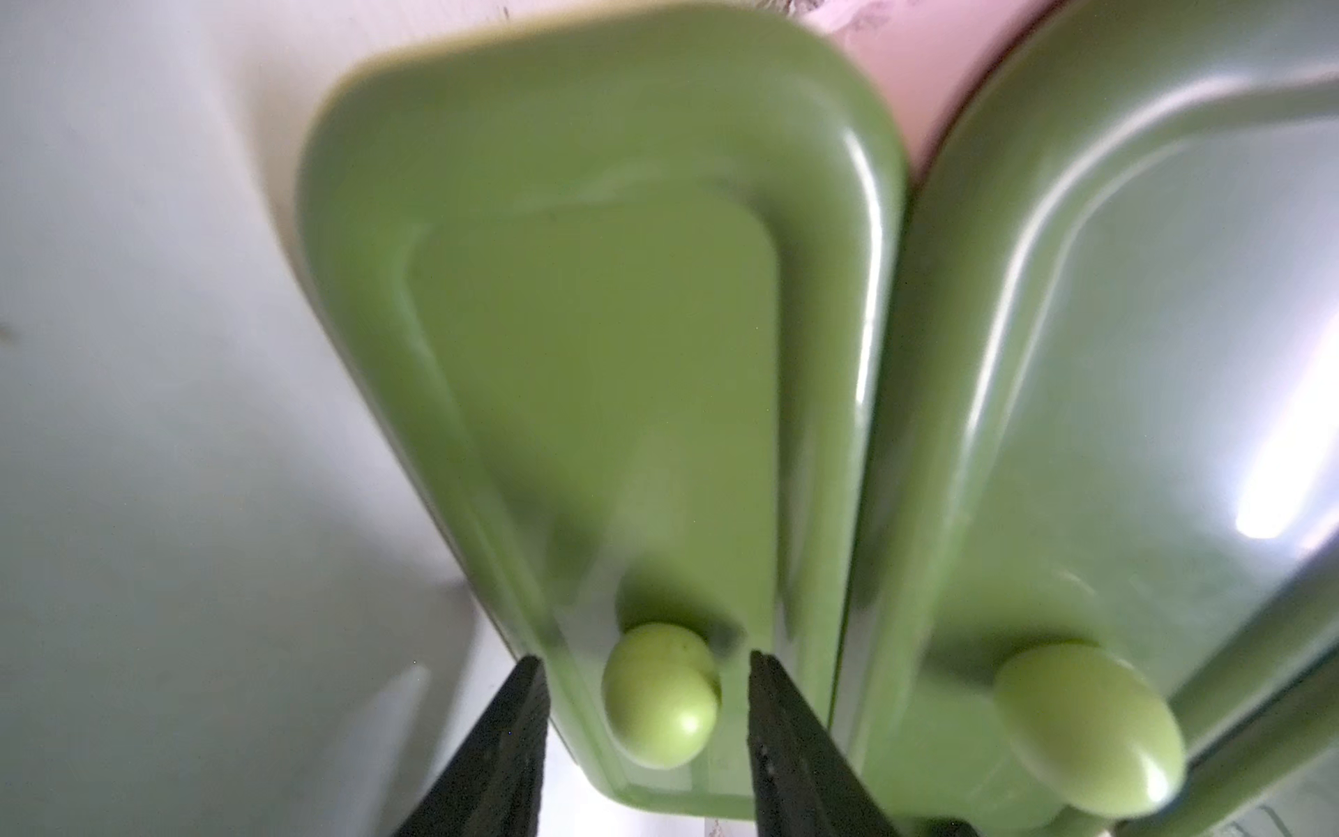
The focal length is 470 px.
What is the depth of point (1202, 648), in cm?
8.4
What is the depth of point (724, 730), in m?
0.116
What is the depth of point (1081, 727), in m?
0.075
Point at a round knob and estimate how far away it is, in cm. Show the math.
Location: (1090, 725)
Edges: (1039, 779), (1142, 677)
Apparent span = sqrt((1142 - 1039)^2 + (779 - 677)^2) = 145 px
True span: about 2.4 cm
Depth = focal length * true span / apparent span = 470 * 2.4 / 145 = 7.8 cm
